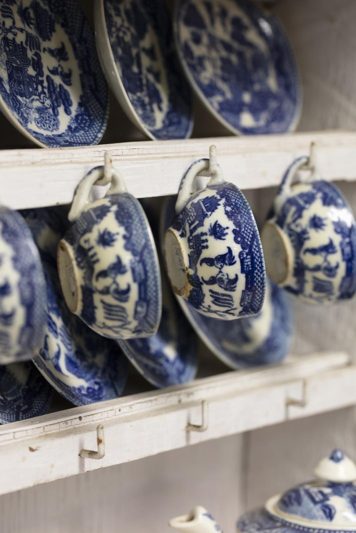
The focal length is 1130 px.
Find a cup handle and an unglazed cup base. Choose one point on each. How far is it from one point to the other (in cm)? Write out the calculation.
Cup handle: at (87, 189), depth ≈ 71.6 cm
Unglazed cup base: at (67, 275), depth ≈ 72.4 cm
Offset across the image ≈ 5.6 cm
Depth offset = 72.4 - 71.6 = 0.8 cm
Total distance = √(offset across the image² + depth offset²) = √(5.6² + 0.8²) = 5.7 cm
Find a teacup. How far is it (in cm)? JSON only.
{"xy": [110, 263], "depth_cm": 69.5}
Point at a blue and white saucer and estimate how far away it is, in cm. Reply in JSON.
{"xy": [70, 335], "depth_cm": 79.0}
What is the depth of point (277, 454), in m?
1.008
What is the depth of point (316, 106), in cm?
93.7
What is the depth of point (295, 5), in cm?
94.0
